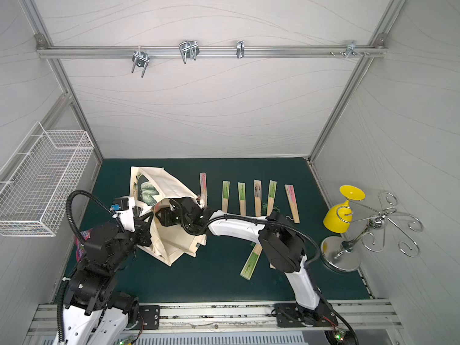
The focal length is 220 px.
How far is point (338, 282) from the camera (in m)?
0.841
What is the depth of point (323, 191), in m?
1.166
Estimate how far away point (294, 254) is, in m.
0.545
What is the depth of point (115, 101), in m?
0.992
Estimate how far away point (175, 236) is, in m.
0.835
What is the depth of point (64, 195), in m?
0.643
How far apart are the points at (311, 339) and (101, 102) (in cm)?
120.9
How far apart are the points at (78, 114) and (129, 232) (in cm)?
71.8
